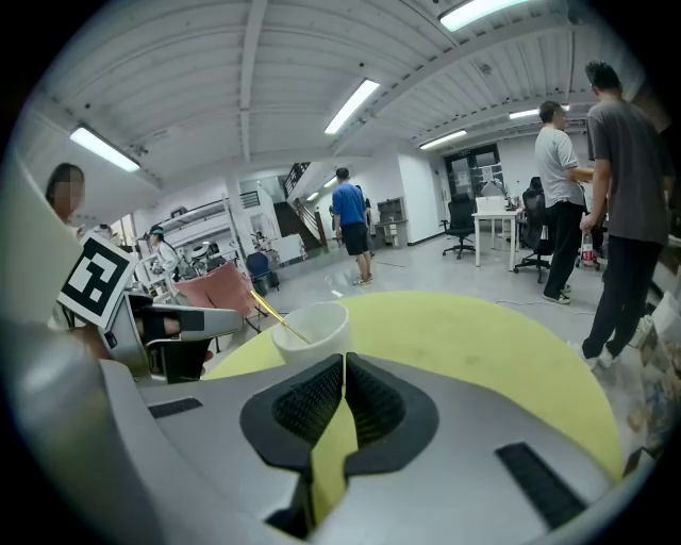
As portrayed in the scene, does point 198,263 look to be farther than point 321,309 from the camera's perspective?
Yes

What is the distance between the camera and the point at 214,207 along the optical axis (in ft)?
7.726

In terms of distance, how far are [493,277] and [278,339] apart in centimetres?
259.2

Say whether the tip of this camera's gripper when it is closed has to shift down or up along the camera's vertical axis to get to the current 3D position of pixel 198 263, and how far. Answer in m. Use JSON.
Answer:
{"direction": "up", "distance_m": 0.248}

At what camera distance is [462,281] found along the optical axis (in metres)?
1.886

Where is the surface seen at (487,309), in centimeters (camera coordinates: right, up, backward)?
(31.1, -7.7, -27.7)

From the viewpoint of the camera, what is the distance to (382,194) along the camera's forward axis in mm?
4504

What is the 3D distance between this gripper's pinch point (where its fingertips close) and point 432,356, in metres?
0.209

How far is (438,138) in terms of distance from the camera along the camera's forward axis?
295.5 centimetres

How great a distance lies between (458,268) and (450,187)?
15.462 feet

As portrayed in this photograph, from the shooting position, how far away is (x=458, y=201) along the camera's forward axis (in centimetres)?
279.7

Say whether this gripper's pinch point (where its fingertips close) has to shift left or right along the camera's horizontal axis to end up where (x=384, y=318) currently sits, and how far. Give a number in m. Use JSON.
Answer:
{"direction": "right", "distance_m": 0.099}

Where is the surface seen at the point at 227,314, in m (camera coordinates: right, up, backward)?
(-0.126, -0.044, -0.149)

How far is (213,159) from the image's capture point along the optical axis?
7.890 ft

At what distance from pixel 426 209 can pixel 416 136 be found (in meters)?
2.220

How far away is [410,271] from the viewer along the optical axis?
262.7 centimetres

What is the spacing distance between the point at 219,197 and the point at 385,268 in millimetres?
6374

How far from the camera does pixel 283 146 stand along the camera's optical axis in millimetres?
3033

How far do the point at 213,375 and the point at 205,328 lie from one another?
224 millimetres

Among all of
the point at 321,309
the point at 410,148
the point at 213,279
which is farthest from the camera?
the point at 410,148

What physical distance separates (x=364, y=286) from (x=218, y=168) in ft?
12.913

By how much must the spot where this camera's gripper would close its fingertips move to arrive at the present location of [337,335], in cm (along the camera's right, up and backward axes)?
(0.0, -1.9, -7.5)

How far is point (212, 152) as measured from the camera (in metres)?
2.199

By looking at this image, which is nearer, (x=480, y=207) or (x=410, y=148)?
(x=480, y=207)

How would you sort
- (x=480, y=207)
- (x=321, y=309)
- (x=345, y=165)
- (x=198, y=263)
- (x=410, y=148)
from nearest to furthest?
1. (x=321, y=309)
2. (x=480, y=207)
3. (x=198, y=263)
4. (x=410, y=148)
5. (x=345, y=165)

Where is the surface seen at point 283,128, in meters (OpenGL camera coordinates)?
(-1.168, 2.808, -2.375)
